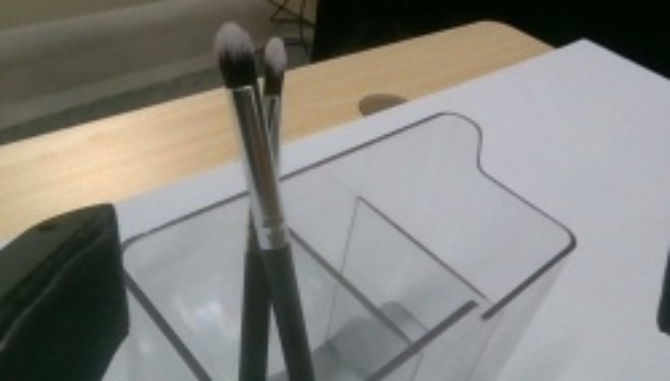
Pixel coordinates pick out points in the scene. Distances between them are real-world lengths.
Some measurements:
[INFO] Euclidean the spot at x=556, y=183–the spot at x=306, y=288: 0.25 metres
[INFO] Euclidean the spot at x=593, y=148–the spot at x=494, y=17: 0.95 metres
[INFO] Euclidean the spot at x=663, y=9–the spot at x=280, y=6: 1.37 metres
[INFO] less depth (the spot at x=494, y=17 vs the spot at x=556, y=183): The spot at x=556, y=183
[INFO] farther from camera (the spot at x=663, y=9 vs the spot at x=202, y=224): The spot at x=663, y=9
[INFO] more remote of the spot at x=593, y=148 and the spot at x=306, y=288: The spot at x=593, y=148
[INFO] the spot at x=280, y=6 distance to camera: 2.05 metres
